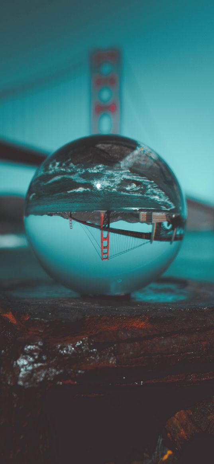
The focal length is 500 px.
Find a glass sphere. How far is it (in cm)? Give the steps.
Location: (105, 215)
Opposite edges: (47, 158), (162, 271)
Apparent size = sqrt((162 - 47)**2 + (271 - 158)**2) = 161 px
Real size ~ 8.0 cm
Depth = focal length * real size / apparent size = 500 * 8.0 / 161 = 24.8 cm
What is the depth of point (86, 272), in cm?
25.0
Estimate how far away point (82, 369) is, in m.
0.207
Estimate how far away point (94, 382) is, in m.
0.208
